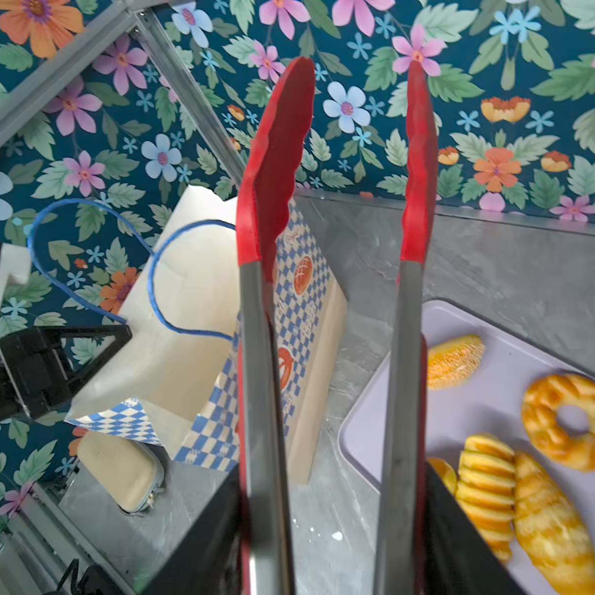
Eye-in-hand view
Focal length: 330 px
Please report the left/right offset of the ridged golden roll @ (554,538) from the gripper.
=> 0.226 m right
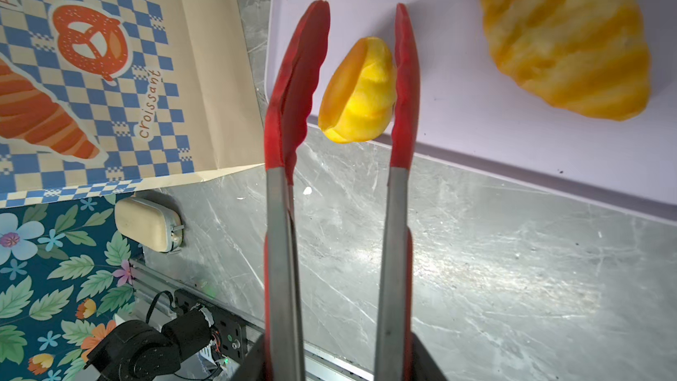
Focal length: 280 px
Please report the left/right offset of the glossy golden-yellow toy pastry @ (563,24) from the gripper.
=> 0.124 m right
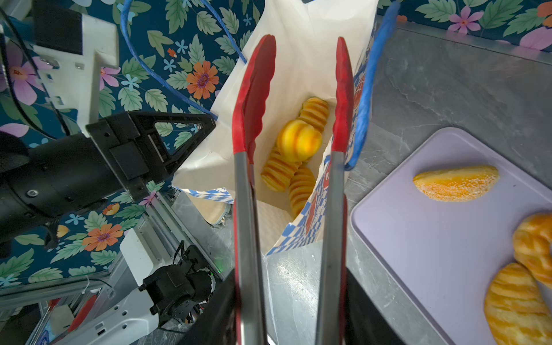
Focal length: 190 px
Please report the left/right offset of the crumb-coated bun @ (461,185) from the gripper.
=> 0.270 m right
